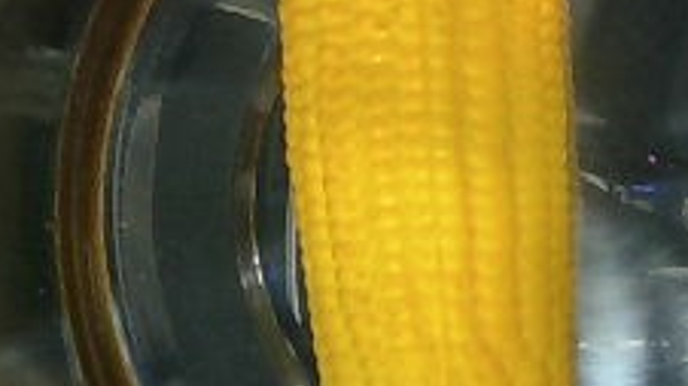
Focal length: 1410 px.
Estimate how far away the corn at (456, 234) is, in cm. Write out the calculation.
Actual span ~ 4.7 cm
Opposite edges: (302, 244), (573, 227)
Span in pixels = sqrt((573 - 302)**2 + (244 - 227)**2) = 272 px
Distance from the camera = focal length * actual span / span in pixels = 1410 * 4.7 / 272 = 24.4 cm
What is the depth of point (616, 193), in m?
0.28
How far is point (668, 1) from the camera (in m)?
0.28
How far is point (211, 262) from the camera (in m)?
0.29
